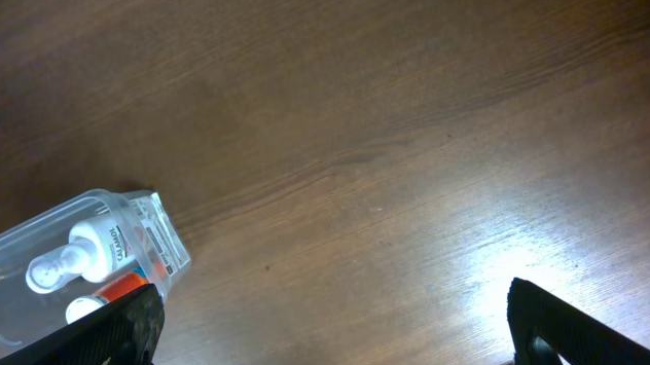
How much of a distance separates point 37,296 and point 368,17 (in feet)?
1.778

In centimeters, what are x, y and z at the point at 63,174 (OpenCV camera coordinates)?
(-32.5, -1.0, 40.6)

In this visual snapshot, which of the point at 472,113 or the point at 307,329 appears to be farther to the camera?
the point at 307,329

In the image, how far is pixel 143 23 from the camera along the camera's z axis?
384 millimetres

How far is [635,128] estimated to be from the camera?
38.6 cm

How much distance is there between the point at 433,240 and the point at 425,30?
246 millimetres

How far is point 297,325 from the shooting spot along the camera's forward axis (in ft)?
1.390

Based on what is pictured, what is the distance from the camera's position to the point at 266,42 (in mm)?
384

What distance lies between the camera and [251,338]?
1.402ft

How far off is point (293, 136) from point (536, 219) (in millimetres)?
308

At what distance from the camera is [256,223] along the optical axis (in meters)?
0.409

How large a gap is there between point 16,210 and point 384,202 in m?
0.459

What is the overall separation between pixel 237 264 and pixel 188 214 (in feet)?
0.283

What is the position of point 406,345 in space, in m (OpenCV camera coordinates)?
(0.104, 0.208, 0.424)

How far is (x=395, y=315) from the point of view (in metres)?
0.419

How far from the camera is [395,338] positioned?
423 millimetres

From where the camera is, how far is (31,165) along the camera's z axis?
40.6 centimetres

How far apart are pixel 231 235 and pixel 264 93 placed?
178mm

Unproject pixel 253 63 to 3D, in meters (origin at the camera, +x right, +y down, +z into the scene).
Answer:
(-0.083, -0.139, 0.387)

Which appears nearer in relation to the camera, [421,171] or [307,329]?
[421,171]
